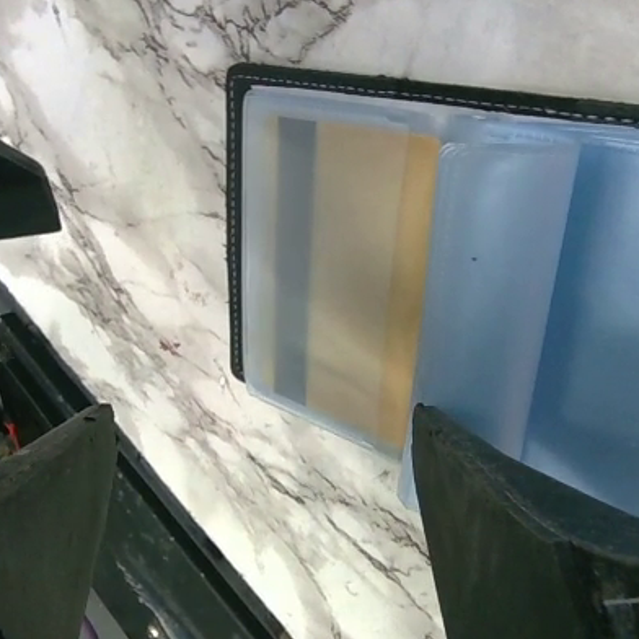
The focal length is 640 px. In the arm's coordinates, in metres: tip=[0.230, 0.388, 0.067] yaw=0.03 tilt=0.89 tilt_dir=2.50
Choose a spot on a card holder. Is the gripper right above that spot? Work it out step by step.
Card holder: at (551, 271)
Going straight down, the gripper lands at: (370, 367)
Offset right in the picture ≈ 0.047 m
Offset up in the picture ≈ 0.036 m
Picture right, in the arm's axes = (cos(yaw), sin(yaw)) = (cos(0.03), sin(0.03)) = (1.000, 0.030)
Picture up, in the arm's axes = (-sin(yaw), cos(yaw)) = (-0.030, 1.000)
Move = offset right × picture right + offset up × picture up = 0.047 × (1.000, 0.030) + 0.036 × (-0.030, 1.000) = (0.046, 0.037) m
Target = tip + move = (0.230, 0.388) + (0.046, 0.037) = (0.276, 0.425) m
Length of the move = √(0.046² + 0.037²) = 0.059 m
Lined up (within 0.02 m)? 0.059 ≥ 0.02, so no
